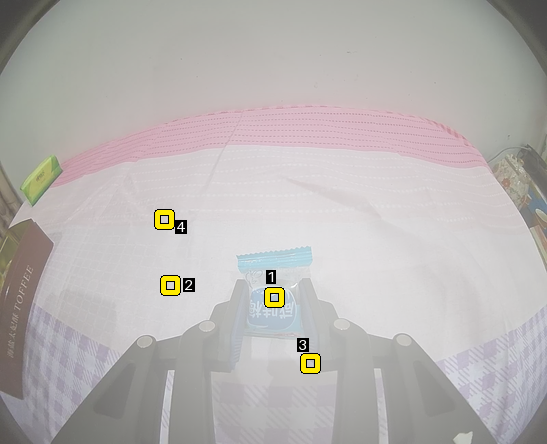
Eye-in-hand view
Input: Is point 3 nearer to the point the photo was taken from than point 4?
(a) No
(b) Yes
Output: b
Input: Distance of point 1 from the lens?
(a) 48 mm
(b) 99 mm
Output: b
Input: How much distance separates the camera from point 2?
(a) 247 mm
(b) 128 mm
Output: b
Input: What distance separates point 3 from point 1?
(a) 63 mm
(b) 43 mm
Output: b
